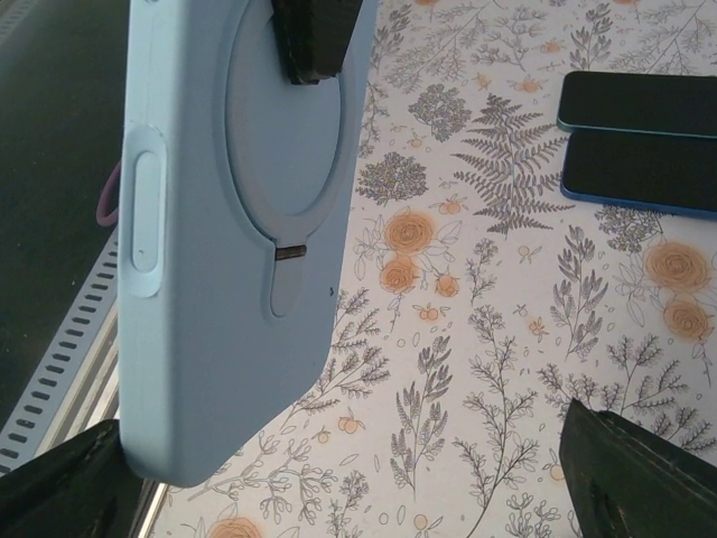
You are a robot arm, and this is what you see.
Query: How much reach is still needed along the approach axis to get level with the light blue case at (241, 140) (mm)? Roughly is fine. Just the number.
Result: 14
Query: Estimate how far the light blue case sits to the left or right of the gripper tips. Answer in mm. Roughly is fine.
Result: left by 22
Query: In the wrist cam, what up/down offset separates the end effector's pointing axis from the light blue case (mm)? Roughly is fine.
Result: up by 56
